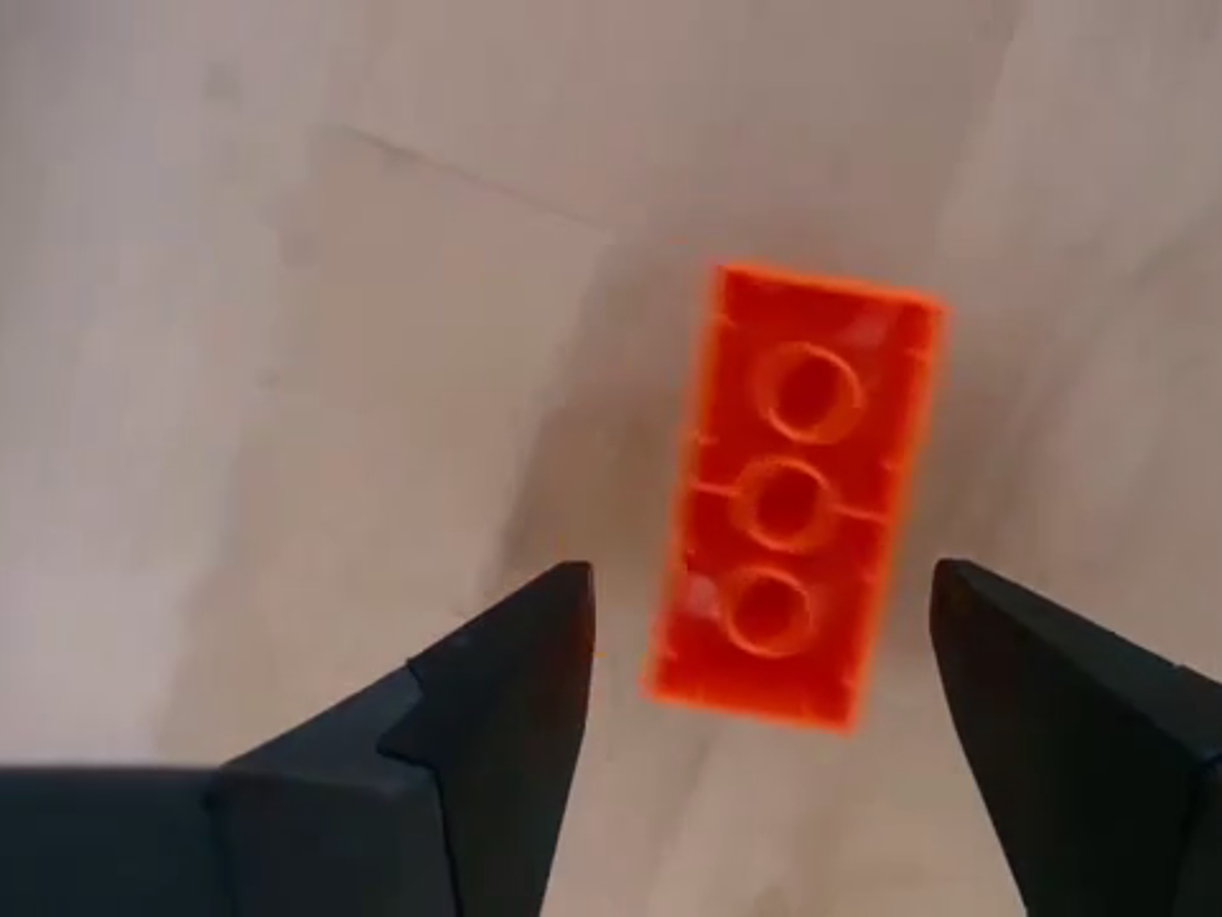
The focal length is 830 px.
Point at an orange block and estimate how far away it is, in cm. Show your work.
Location: (795, 492)
Edges: (752, 716), (836, 279)
Span in the image = sqrt((836 - 752)^2 + (716 - 279)^2) = 445 px
True span: about 6.0 cm
Distance from the camera = focal length * true span / span in the image = 830 * 6.0 / 445 = 11.2 cm
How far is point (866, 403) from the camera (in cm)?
10.5
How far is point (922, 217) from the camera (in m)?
0.122
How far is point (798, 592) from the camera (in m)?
0.111
